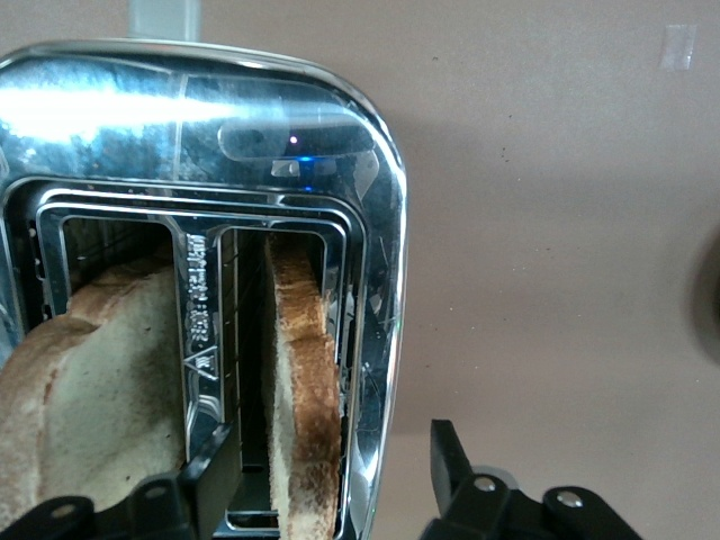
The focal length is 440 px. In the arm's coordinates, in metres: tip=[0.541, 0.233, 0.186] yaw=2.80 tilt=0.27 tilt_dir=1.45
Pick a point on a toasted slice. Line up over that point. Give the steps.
Toasted slice: pixel (303, 394)
Where the gripper would land: (336, 439)
Error right in the picture ≈ -0.008 m
Error up in the picture ≈ 0.035 m
Picture right, in the arm's axes = (cos(yaw), sin(yaw)) = (cos(2.80), sin(2.80)) = (-0.942, 0.335)
Picture up, in the arm's axes = (-sin(yaw), cos(yaw)) = (-0.335, -0.942)
Move = error right × picture right + error up × picture up = -0.008 × (-0.942, 0.335) + 0.035 × (-0.335, -0.942) = (-0.004, -0.036) m
Target = tip + move = (0.541, 0.233) + (-0.004, -0.036) = (0.537, 0.197) m
Length of the move = √((-0.004)² + (-0.036)²) = 0.036 m
Lined up before the move (within 0.02 m)? 0.036 ≥ 0.02, so no
